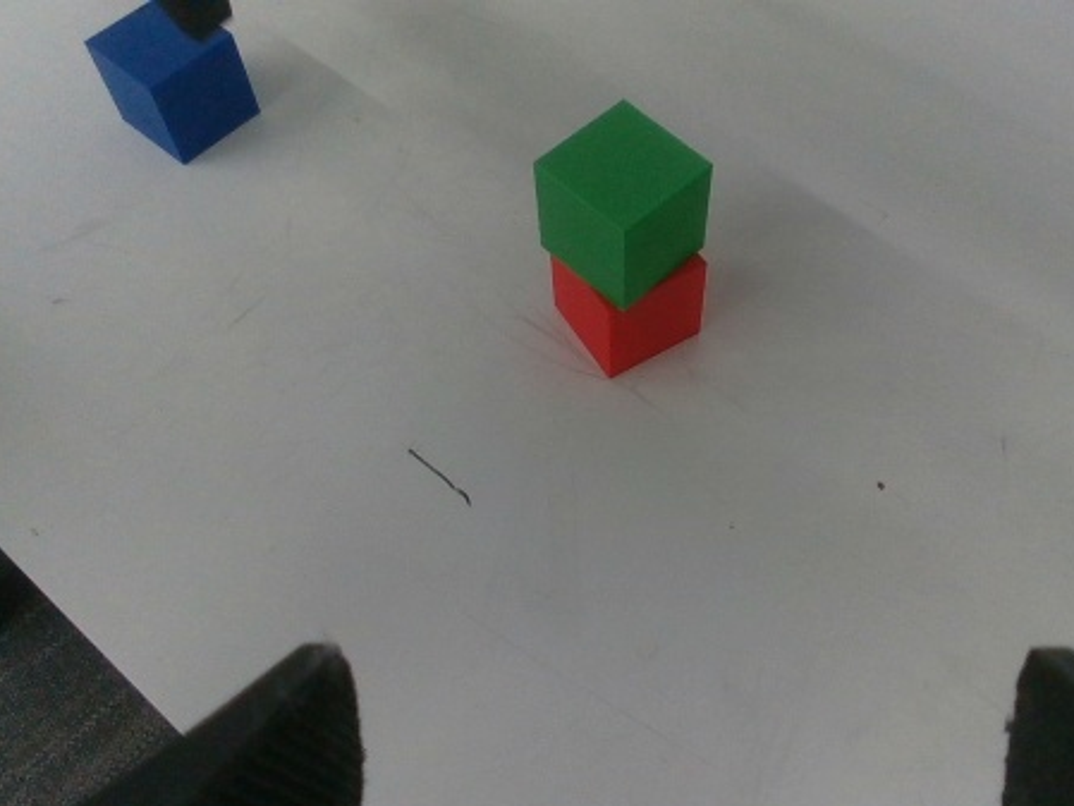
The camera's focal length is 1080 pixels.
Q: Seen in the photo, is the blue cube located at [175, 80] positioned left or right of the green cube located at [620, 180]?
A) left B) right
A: A) left
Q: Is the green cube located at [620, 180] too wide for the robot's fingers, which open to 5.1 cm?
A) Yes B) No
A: A) Yes
